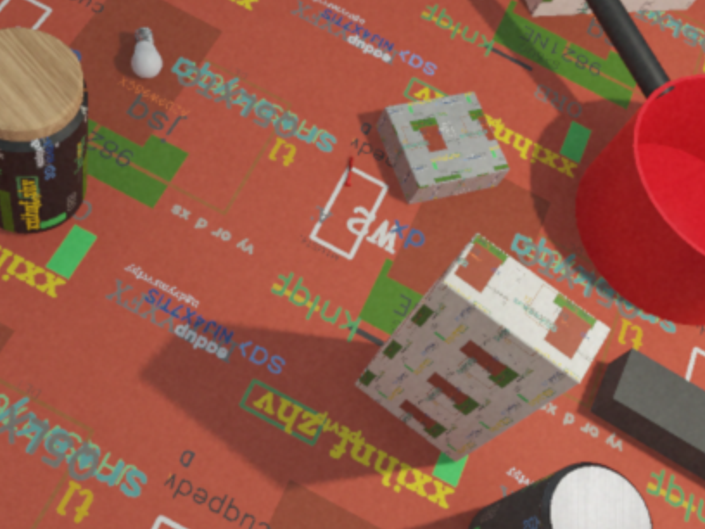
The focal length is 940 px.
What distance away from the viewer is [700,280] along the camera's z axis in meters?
0.678

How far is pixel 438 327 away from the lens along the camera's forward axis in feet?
1.741

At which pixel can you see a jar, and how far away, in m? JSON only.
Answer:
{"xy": [23, 128], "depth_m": 0.519}

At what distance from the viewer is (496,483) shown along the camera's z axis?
2.127 feet

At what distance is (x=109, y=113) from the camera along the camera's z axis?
2.263 ft

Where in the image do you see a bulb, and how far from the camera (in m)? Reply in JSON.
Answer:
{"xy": [146, 54], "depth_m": 0.693}

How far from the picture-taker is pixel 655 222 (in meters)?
0.667

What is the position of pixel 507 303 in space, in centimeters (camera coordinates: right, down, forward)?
(8.0, 2.0, 49.9)

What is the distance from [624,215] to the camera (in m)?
0.693

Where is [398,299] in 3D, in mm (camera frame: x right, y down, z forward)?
(32, 25, 687)

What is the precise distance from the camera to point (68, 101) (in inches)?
20.97

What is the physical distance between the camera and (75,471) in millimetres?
578

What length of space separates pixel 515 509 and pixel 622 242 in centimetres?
24.0
